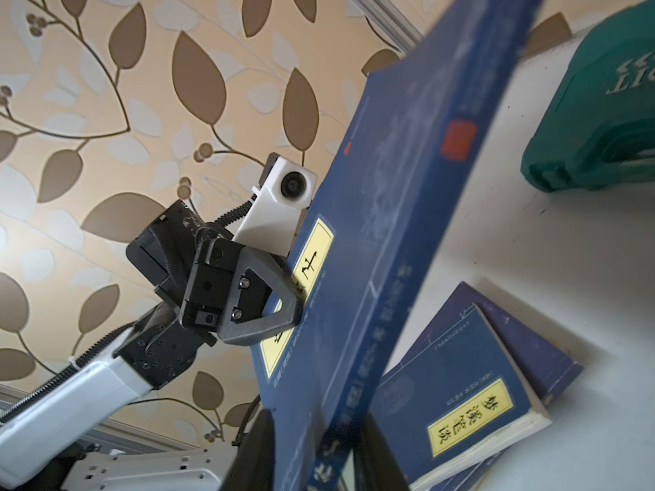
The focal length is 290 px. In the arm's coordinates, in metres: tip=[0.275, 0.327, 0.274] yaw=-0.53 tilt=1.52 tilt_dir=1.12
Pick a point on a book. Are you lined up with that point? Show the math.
Book: at (456, 403)
Going straight down, the gripper lands at: (308, 426)
Offset right in the image ≈ -0.059 m (as if seen from straight overhead; perspective puts the point's pixel right of the landing spot)
Offset up in the image ≈ 0.121 m
Image right, in the arm's axes = (cos(yaw), sin(yaw)) = (cos(-0.53), sin(-0.53)) = (0.863, -0.506)
Image up, in the arm's axes = (-sin(yaw), cos(yaw)) = (0.506, 0.863)
Move = offset right · image right + offset up · image up = -0.059 · (0.863, -0.506) + 0.121 · (0.506, 0.863) = (0.010, 0.134) m
Target = tip + move = (0.275, 0.327) + (0.010, 0.134) = (0.285, 0.461) m
Distance to move = √(0.010² + 0.134²) = 0.134 m
Lined up (within 0.02 m)? 0.134 ≥ 0.02, so no
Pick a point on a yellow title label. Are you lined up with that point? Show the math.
Yellow title label: at (491, 403)
Going straight down, the gripper lands at: (308, 426)
Offset right in the image ≈ -0.028 m (as if seen from straight overhead; perspective puts the point's pixel right of the landing spot)
Offset up in the image ≈ 0.103 m
Image right, in the arm's axes = (cos(yaw), sin(yaw)) = (cos(-0.53), sin(-0.53)) = (0.863, -0.506)
Image up, in the arm's axes = (-sin(yaw), cos(yaw)) = (0.506, 0.863)
Move = offset right · image right + offset up · image up = -0.028 · (0.863, -0.506) + 0.103 · (0.506, 0.863) = (0.028, 0.103) m
Target = tip + move = (0.275, 0.327) + (0.028, 0.103) = (0.303, 0.430) m
Distance to move = √(0.028² + 0.103²) = 0.107 m
Lined up (within 0.02 m)? 0.107 ≥ 0.02, so no
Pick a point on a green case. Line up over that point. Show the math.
Green case: at (631, 121)
Going straight down, the gripper lands at: (308, 426)
Offset right in the image ≈ 0.203 m
Offset up in the image ≈ 0.229 m
Image right, in the arm's axes = (cos(yaw), sin(yaw)) = (cos(-0.53), sin(-0.53)) = (0.863, -0.506)
Image up, in the arm's axes = (-sin(yaw), cos(yaw)) = (0.506, 0.863)
Move = offset right · image right + offset up · image up = 0.203 · (0.863, -0.506) + 0.229 · (0.506, 0.863) = (0.291, 0.095) m
Target = tip + move = (0.275, 0.327) + (0.291, 0.095) = (0.566, 0.422) m
Distance to move = √(0.291² + 0.095²) = 0.306 m
Lined up before moving (within 0.02 m)? 0.306 ≥ 0.02, so no
